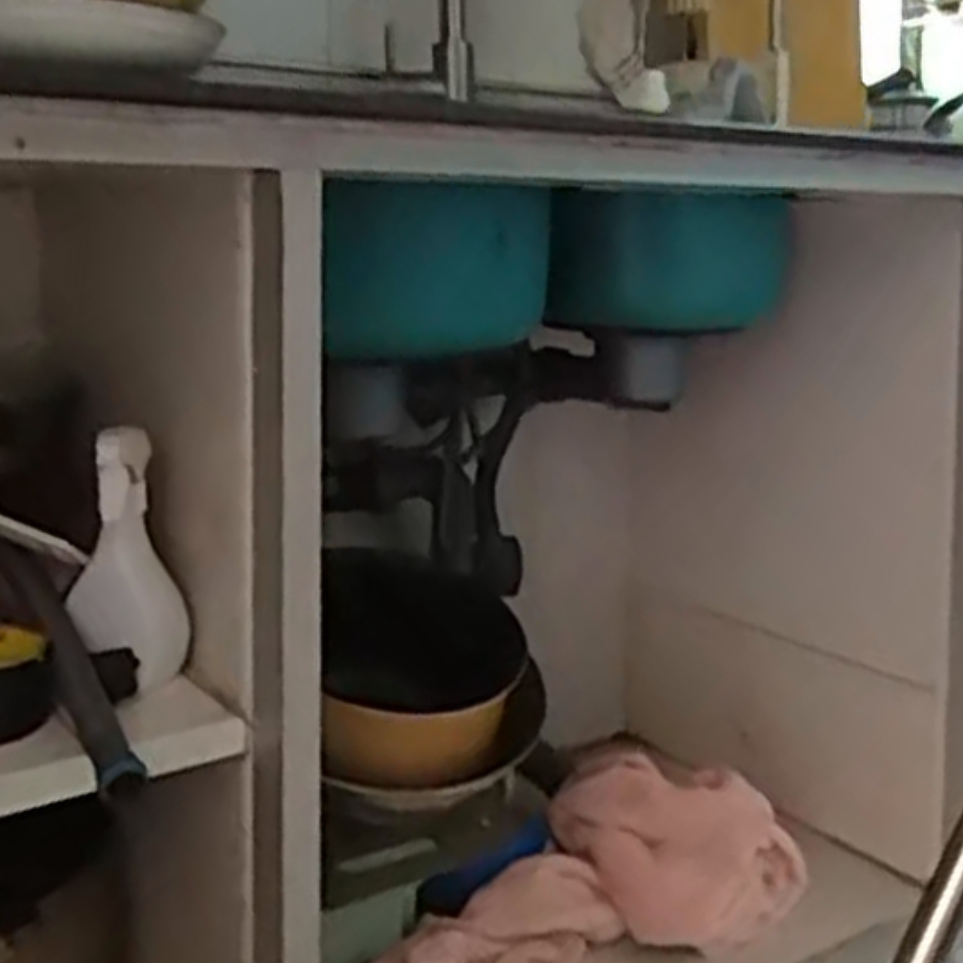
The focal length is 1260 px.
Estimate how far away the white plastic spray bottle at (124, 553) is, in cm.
87.9
